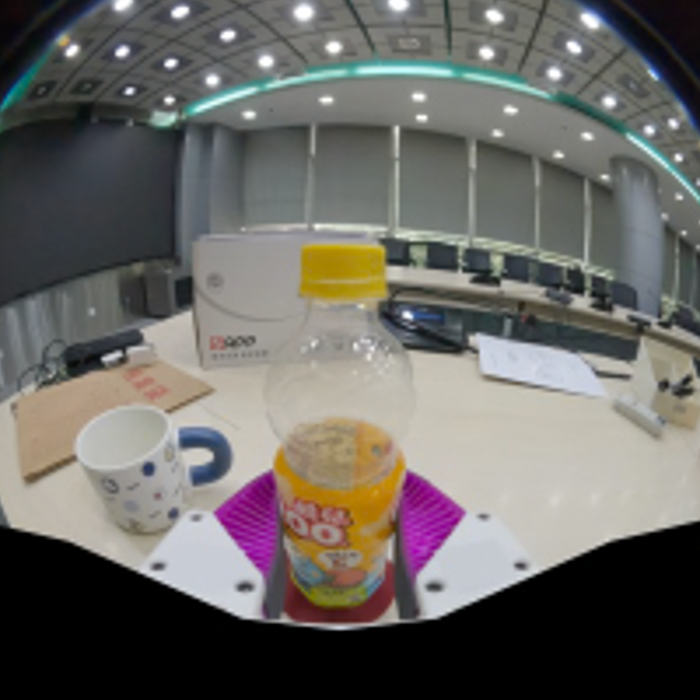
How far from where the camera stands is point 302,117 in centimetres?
379.5

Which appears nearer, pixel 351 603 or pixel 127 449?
pixel 351 603

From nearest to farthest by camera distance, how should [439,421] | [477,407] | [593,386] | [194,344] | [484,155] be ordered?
[439,421] → [477,407] → [593,386] → [194,344] → [484,155]

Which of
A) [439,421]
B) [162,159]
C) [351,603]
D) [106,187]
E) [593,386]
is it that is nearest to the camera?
[351,603]

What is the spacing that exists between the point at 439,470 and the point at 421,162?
5.32m

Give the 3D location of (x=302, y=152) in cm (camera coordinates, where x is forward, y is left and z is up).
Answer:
(436.2, 77.3, 336.3)

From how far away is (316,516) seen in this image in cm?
10.6

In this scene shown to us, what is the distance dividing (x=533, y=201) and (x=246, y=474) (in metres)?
6.05

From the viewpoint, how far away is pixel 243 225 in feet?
15.73

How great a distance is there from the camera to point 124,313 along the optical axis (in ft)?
10.17

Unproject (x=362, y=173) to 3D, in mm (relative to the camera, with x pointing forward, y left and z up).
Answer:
(4474, -224, 2932)

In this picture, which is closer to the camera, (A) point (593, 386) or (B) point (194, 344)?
(A) point (593, 386)

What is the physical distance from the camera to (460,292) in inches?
64.14

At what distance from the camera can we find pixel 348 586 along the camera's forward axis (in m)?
0.13

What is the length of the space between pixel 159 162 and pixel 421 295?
13.293 ft

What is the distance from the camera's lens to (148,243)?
3.23m

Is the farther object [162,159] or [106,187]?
[162,159]

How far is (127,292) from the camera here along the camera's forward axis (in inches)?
122.93

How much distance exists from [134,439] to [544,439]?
479 millimetres

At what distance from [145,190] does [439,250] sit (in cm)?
430.4

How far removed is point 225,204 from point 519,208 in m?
5.03

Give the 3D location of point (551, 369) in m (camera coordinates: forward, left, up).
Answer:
(0.538, -0.422, -0.039)

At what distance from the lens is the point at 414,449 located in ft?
1.09
